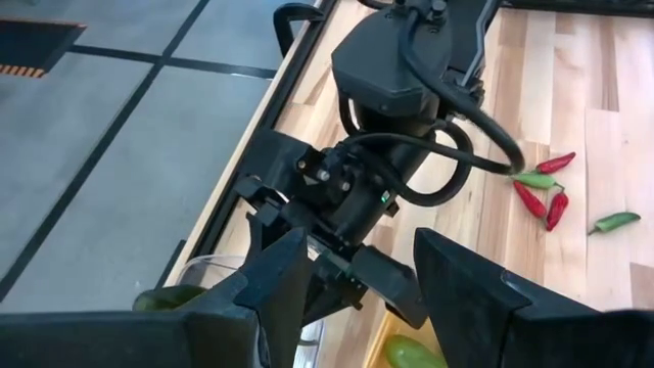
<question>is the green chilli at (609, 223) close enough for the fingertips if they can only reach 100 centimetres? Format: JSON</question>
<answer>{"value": true}</answer>
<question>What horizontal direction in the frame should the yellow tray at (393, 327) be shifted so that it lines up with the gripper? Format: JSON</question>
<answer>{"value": "left"}</answer>
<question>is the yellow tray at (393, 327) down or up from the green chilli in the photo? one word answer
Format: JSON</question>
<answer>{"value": "down"}</answer>
